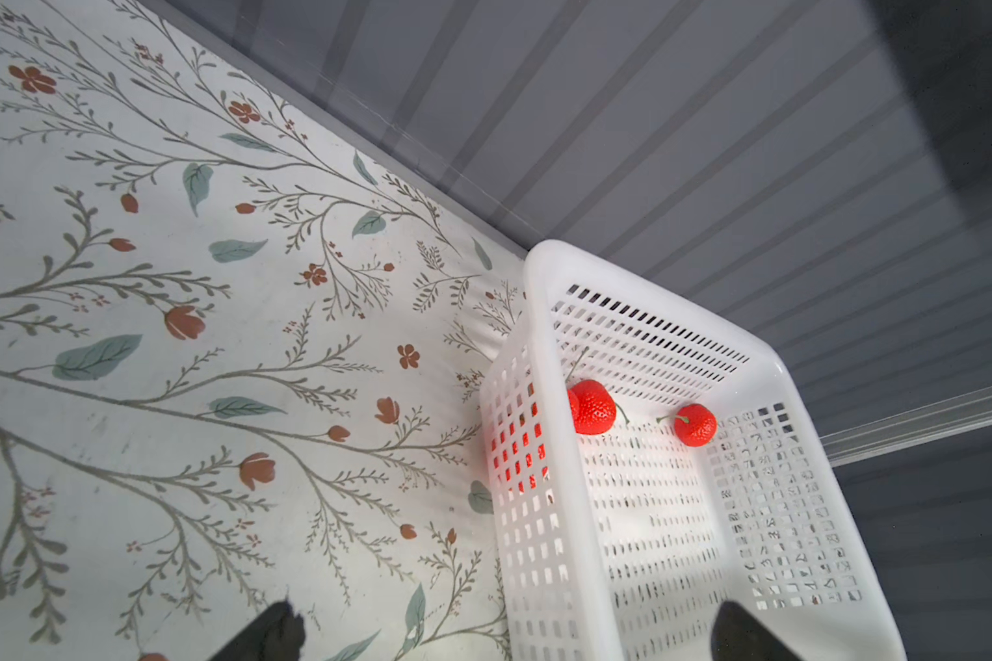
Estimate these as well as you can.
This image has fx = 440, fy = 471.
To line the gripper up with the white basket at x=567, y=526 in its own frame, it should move 0.03 m right and 0.04 m down.
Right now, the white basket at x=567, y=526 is 0.08 m from the gripper tips.
